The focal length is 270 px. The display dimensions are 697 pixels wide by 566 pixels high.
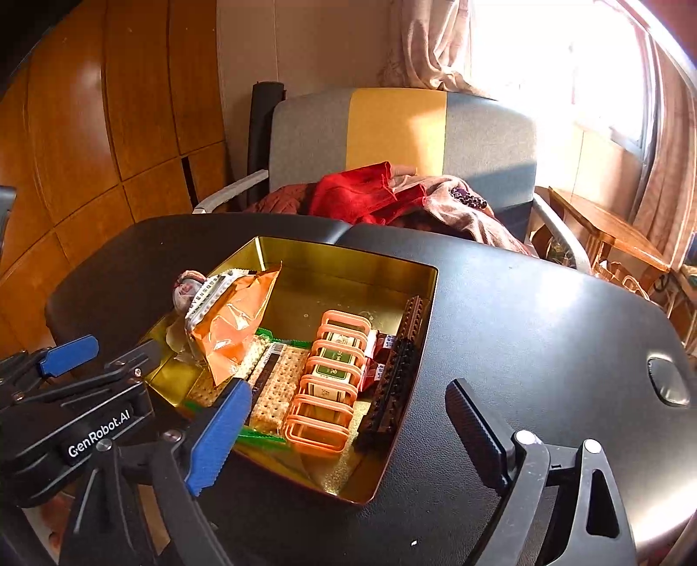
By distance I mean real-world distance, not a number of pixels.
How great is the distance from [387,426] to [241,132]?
65.66 inches

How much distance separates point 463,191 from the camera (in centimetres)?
68.3

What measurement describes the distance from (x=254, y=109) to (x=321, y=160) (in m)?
0.515

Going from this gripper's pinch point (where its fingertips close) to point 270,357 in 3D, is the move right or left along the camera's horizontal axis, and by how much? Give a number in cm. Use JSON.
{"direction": "left", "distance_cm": 7.3}

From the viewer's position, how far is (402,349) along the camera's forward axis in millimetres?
246

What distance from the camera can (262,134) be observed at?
1061mm

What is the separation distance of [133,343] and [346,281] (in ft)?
1.131

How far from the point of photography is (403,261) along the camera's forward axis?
32.9 centimetres

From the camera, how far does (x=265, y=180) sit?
3.663ft

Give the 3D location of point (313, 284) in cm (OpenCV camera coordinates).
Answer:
(-4.8, -2.8, 37.7)

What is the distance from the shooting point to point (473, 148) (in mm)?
780

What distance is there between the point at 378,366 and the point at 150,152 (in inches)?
53.38

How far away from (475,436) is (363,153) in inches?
41.29

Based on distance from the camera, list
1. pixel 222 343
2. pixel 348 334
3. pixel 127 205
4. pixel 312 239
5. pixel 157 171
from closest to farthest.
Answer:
pixel 222 343, pixel 348 334, pixel 312 239, pixel 127 205, pixel 157 171

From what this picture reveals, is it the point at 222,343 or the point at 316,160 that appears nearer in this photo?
the point at 222,343

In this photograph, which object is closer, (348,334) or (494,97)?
(348,334)

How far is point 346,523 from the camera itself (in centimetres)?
15.9

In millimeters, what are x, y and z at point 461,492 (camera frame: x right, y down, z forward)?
(97, 159, 170)

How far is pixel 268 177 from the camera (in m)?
1.097

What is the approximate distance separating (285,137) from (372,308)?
1.028 m

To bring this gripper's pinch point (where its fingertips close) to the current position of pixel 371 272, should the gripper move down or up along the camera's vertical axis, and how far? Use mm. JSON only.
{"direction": "up", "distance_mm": 80}

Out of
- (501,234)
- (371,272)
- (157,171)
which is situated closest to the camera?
(371,272)

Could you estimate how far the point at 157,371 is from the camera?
0.821ft

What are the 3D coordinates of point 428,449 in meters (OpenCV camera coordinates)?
(0.072, 0.128, 0.206)

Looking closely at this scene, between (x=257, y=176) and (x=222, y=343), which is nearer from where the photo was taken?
(x=222, y=343)

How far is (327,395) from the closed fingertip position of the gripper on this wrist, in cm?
9.0

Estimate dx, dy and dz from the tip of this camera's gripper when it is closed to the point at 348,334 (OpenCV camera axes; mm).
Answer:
(0, -9, 118)
